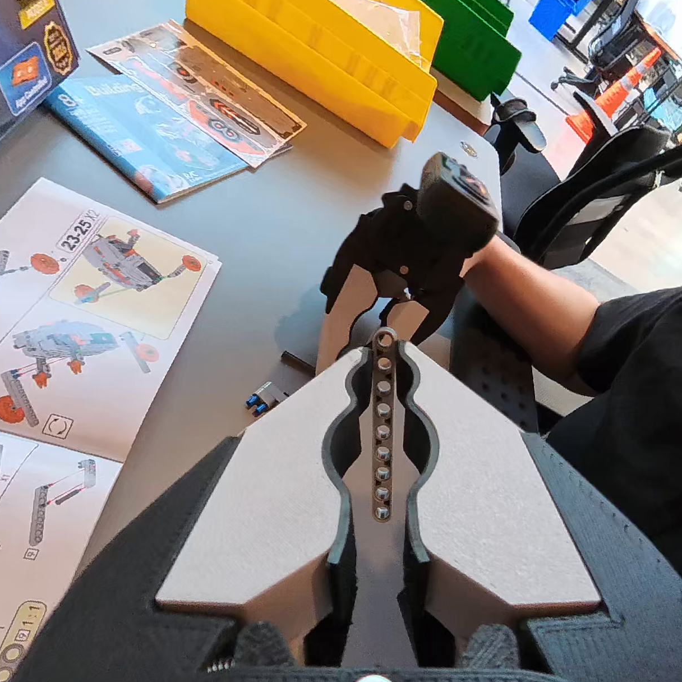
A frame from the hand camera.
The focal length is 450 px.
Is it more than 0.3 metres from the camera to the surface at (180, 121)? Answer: Yes
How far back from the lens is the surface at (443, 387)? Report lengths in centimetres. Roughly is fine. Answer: 11 centimetres
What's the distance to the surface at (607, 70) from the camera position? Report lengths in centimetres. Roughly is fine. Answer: 395 centimetres
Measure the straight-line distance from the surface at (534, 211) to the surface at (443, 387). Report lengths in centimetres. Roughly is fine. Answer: 122 centimetres
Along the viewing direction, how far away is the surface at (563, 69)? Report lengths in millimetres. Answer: 4812 millimetres
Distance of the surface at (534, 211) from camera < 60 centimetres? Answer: No
